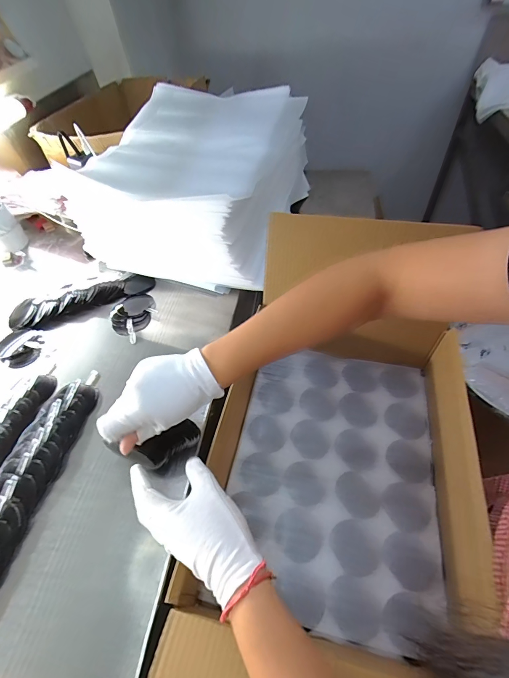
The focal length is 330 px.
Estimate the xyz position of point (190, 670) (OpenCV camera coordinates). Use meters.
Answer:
(-0.053, 0.278, 0.275)

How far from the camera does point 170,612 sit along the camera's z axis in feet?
1.010

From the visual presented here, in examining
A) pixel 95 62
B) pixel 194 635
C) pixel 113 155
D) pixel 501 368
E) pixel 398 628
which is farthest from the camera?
pixel 95 62

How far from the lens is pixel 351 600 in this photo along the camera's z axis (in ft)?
1.327

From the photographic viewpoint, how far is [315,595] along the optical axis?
1.340 ft

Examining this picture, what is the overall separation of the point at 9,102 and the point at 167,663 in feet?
3.576

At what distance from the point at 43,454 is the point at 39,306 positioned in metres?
0.290

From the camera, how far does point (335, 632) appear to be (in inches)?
15.16

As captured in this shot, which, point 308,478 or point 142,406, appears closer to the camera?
point 142,406

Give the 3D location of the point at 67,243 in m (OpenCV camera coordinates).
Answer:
(-0.426, -0.219, 0.748)

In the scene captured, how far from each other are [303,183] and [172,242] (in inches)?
26.58

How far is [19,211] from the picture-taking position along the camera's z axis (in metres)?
0.740

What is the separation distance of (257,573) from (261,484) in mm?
245

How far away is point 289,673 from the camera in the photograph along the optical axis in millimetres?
216

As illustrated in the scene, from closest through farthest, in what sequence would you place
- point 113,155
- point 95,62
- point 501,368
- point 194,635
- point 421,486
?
point 194,635, point 421,486, point 113,155, point 501,368, point 95,62

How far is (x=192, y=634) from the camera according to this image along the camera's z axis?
29.3 centimetres

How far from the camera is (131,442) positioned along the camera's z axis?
333 millimetres

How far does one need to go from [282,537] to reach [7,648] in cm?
30.3

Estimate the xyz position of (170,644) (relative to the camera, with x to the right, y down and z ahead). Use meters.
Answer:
(-0.074, 0.269, 0.289)

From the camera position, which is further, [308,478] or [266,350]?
[308,478]

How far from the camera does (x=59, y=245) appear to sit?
75.0 cm

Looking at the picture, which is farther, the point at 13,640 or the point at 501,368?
the point at 501,368

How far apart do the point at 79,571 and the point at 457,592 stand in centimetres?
43.3
